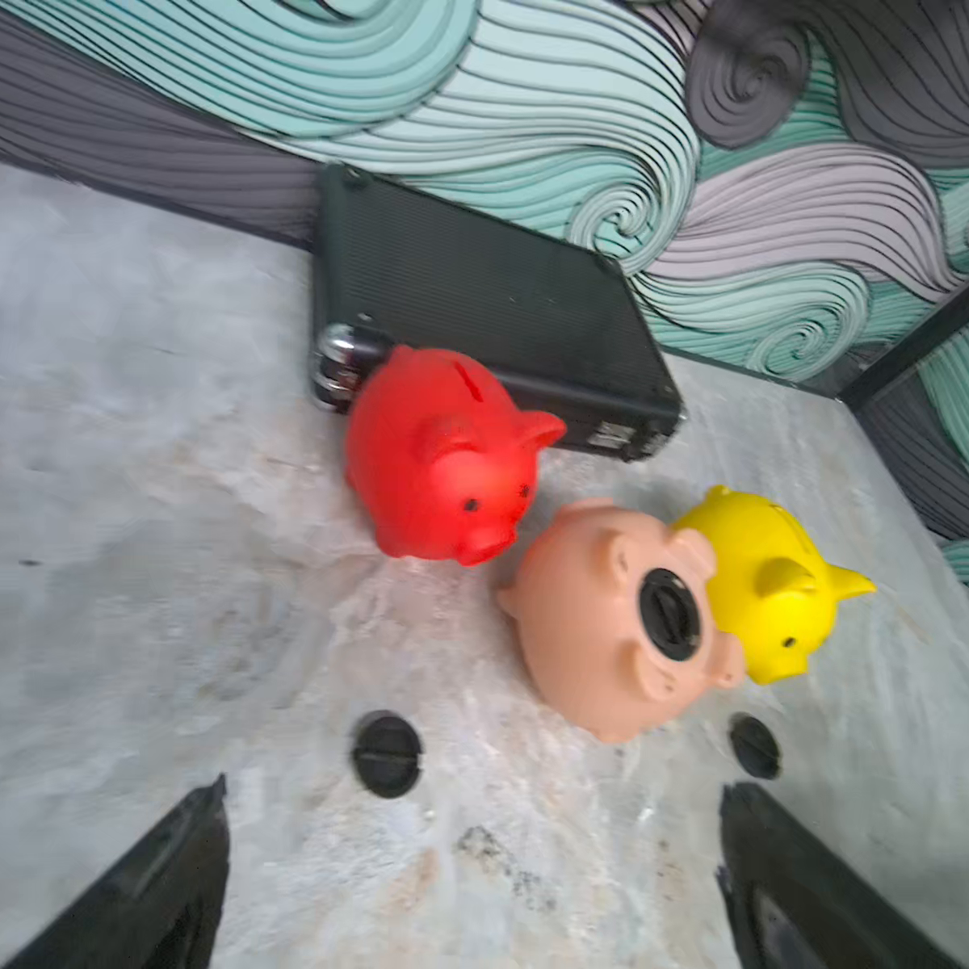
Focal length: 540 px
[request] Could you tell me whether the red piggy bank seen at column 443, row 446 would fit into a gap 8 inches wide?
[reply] Yes
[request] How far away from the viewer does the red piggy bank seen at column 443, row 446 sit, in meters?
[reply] It's 0.271 meters away.
